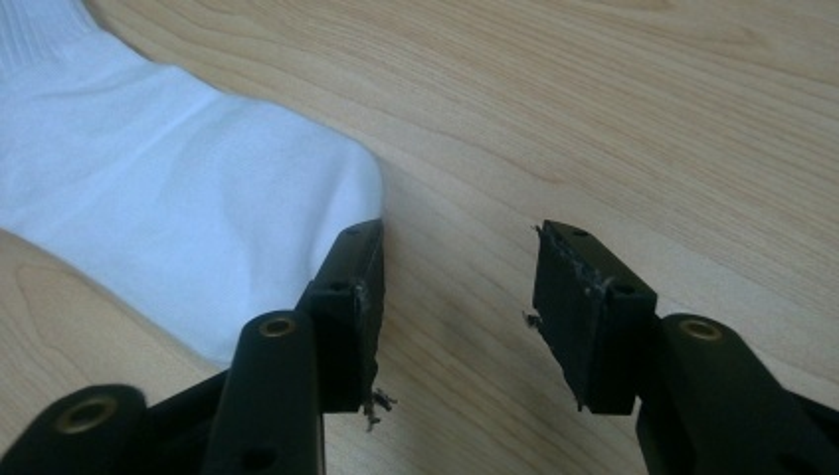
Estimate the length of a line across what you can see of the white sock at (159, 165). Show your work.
Actual span ≈ 8.3 cm
Opposite edges: (101, 281), (201, 84)
Span in the image = √((201 − 101)² + (281 − 84)²) = 221 px
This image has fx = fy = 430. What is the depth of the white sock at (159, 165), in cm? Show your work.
Depth = focal length × actual span ÷ span in the image = 430 × 8.3 ÷ 221 = 16.1 cm
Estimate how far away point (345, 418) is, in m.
0.131
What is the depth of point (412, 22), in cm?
17.9
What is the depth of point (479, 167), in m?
0.156
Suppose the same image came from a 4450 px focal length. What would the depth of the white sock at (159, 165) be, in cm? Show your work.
Depth = focal length × actual span ÷ span in the image = 4450 × 8.3 ÷ 221 = 167.1 cm
